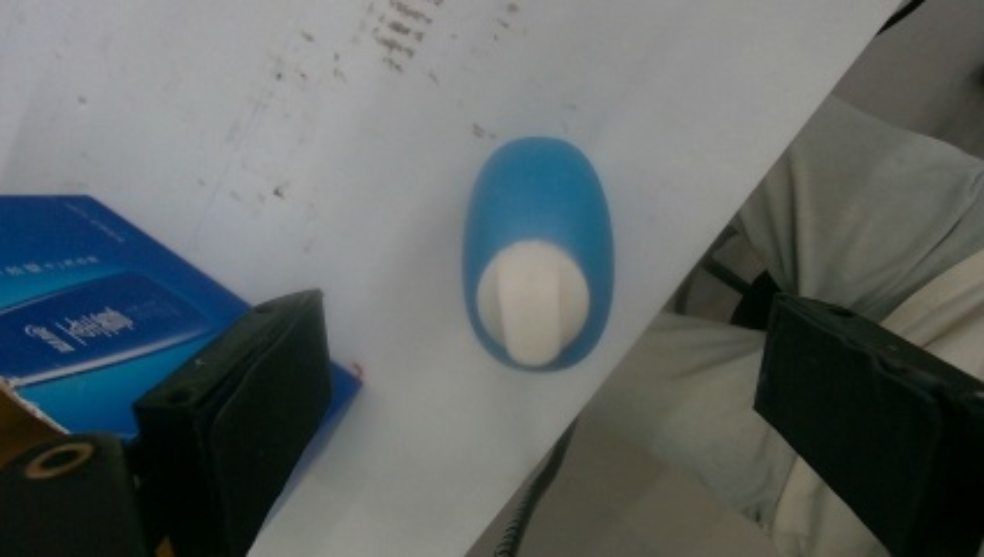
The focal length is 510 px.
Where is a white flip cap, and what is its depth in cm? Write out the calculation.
Location: (534, 270)
Edges: (495, 341), (569, 257)
Size in pixels = √((569 - 495)² + (341 - 257)²) = 112 px
True size ≈ 3.3 cm
Depth = focal length · true size / size in pixels = 510 · 3.3 / 112 = 15.0 cm
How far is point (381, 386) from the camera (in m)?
0.366
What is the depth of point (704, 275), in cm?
85.8
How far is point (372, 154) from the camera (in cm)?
33.3
